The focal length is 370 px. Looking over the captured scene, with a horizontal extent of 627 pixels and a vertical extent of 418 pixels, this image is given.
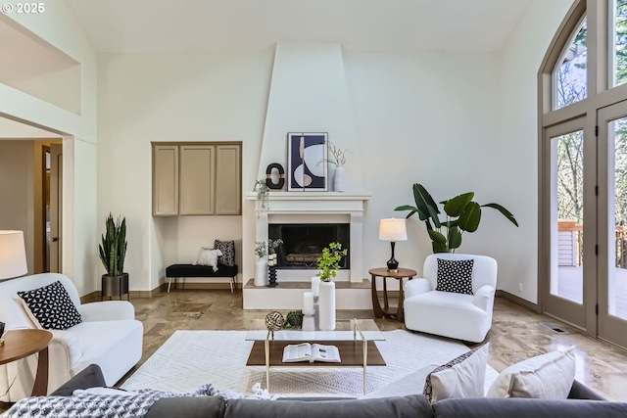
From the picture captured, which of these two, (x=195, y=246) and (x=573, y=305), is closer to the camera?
(x=573, y=305)

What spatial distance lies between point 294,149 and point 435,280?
9.33 ft

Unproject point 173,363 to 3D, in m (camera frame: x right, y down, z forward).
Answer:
(-1.28, 1.42, 3.35)

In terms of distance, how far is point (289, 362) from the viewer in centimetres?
270

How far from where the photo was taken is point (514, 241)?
5.57 metres

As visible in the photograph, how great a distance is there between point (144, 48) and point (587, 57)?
6.16 meters

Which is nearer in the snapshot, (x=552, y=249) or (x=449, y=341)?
(x=449, y=341)

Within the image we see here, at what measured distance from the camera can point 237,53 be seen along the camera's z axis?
5.97 metres

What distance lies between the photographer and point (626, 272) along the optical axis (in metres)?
3.72

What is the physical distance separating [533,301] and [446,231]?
1541mm

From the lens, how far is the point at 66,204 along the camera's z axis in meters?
5.36

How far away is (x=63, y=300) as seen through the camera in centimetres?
303

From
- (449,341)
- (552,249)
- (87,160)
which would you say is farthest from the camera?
(87,160)

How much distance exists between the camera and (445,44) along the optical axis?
589 centimetres

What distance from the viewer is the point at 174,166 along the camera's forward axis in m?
6.07

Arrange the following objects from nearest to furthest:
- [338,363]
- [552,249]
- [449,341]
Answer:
[338,363] < [449,341] < [552,249]

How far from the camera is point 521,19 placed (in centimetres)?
546

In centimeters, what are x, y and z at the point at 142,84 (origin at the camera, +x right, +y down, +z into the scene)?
(-278, -202, 596)

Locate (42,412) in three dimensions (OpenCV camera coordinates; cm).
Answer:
(-79, 59, 106)

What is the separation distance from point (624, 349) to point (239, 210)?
516cm

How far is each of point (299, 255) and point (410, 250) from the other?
1825mm

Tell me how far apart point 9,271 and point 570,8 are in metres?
6.17

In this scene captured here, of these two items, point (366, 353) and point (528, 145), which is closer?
point (366, 353)
